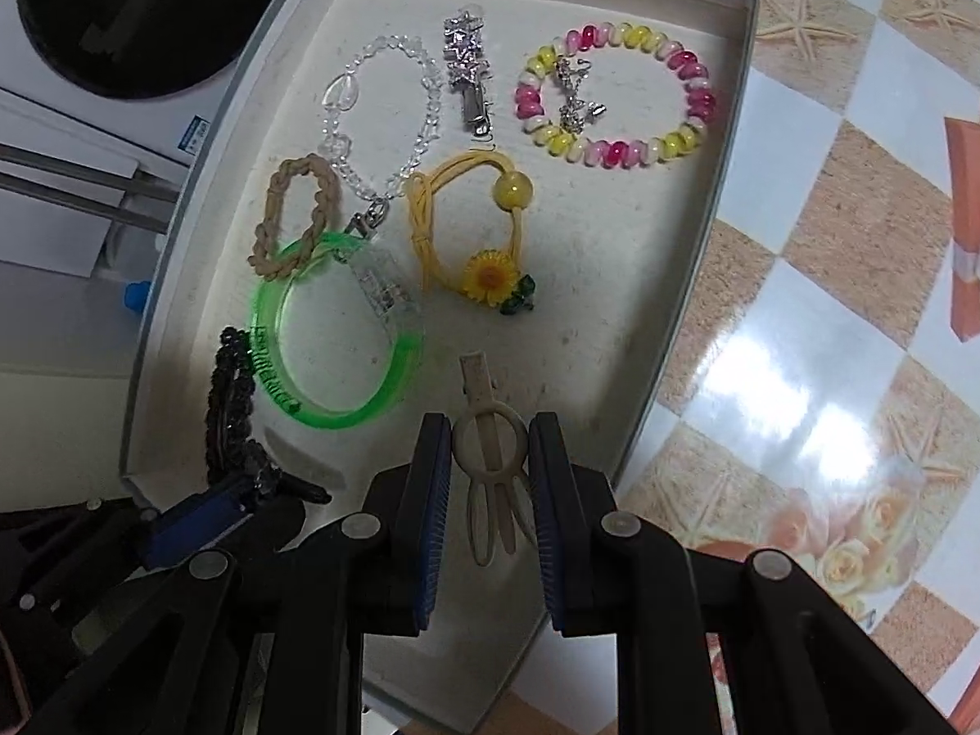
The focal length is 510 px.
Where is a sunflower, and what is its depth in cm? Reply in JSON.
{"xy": [492, 275], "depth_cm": 17.3}
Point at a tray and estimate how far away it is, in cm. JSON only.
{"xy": [611, 242], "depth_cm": 17.1}
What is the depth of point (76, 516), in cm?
13.0
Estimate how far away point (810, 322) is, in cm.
15.1
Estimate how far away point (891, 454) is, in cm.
13.3
